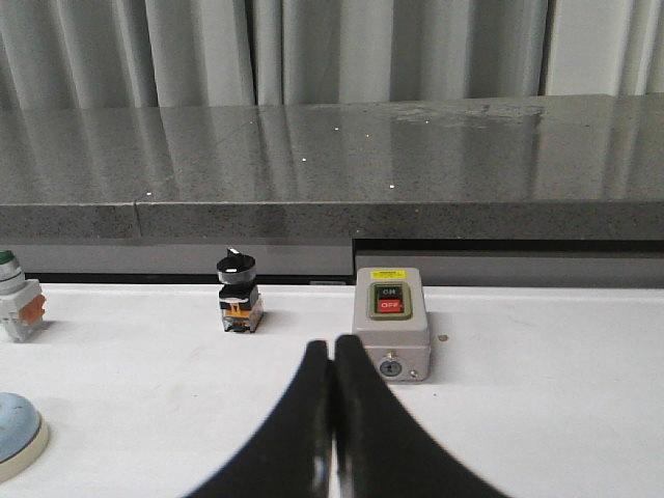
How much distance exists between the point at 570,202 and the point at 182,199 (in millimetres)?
374

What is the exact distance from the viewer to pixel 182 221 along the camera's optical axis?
521mm

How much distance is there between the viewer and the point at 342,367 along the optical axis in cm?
9.6

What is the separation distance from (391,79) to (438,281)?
0.64 meters

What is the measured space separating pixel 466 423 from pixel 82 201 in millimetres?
426

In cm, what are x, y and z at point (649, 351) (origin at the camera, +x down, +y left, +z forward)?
(9.2, -26.0, 41.8)

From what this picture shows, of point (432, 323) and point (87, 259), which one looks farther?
point (87, 259)

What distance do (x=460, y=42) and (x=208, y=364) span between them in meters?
0.84

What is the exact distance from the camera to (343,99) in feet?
3.62

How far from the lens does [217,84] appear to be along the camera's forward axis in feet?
3.54

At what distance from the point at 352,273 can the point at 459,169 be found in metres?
0.17

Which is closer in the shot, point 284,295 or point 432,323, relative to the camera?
point 432,323

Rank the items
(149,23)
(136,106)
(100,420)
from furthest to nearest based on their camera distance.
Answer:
(136,106), (149,23), (100,420)

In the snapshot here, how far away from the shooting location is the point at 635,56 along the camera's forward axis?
3.079 feet

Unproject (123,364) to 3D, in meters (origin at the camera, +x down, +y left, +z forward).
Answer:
(0.107, 0.172, 0.433)

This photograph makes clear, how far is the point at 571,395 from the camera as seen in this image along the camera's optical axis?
0.37 metres

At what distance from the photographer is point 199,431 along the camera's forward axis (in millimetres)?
360

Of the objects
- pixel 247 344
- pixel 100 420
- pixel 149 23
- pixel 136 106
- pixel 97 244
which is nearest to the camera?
pixel 100 420

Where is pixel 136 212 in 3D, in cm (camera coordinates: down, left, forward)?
(-2.5, 19.6, 52.2)

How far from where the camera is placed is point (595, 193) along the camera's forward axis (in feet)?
1.58

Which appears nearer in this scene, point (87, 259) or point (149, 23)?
point (87, 259)

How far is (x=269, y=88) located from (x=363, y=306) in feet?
2.51

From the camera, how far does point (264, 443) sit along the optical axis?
73 millimetres
